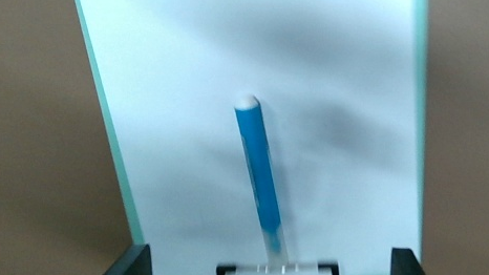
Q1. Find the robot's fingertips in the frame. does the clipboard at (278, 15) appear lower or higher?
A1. Higher

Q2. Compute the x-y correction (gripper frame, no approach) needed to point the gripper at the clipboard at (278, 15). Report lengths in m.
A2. 0.003 m left, then 0.108 m up

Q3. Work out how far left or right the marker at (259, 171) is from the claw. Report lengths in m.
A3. 0.017 m left

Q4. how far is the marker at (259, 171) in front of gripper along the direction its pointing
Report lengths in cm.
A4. About 11.5 cm

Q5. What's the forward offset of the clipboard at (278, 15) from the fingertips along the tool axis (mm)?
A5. About 107 mm

